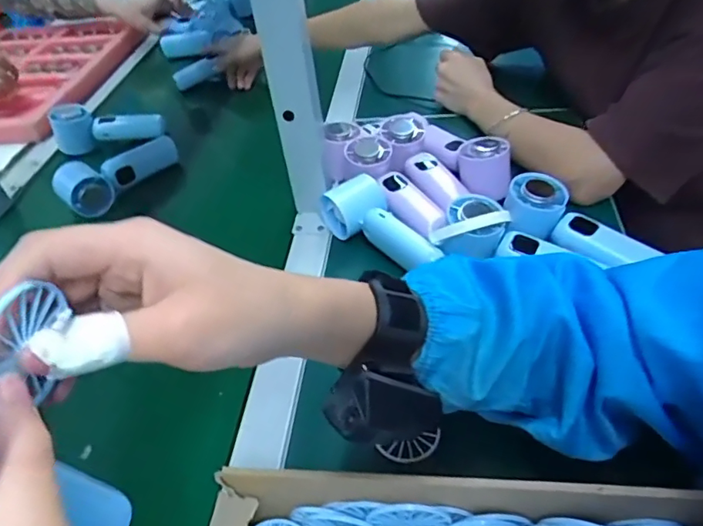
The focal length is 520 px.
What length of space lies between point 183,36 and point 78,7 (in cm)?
23.9

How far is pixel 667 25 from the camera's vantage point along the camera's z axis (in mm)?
539

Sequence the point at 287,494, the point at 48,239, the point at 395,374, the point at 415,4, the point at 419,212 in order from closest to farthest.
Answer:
the point at 48,239, the point at 395,374, the point at 287,494, the point at 419,212, the point at 415,4

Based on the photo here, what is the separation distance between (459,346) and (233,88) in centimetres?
67.7

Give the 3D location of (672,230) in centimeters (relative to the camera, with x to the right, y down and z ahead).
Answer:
(42.9, -4.3, 70.6)

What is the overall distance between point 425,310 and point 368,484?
0.105 m

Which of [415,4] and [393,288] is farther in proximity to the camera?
[415,4]

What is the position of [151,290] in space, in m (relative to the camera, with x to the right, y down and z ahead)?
(-0.080, 0.011, 0.207)

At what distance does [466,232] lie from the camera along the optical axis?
1.539 feet

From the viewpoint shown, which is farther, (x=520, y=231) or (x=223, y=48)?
(x=223, y=48)

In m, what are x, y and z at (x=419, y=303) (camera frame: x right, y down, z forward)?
(0.039, 0.023, 0.296)

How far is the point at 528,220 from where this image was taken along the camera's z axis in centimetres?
48.8

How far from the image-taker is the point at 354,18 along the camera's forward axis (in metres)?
0.763

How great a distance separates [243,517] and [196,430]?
0.059 meters

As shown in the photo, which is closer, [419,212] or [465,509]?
[465,509]

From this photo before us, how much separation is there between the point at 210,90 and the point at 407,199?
464mm

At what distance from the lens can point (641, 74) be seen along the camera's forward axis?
0.525m

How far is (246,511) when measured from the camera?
0.310 m

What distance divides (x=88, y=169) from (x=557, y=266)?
0.566 meters

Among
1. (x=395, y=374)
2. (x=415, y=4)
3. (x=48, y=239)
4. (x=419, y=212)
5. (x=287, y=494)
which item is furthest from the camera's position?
(x=415, y=4)

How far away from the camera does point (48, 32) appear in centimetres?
107.0

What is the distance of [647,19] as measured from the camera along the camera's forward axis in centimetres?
56.0

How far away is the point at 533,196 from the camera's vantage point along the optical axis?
0.493 metres
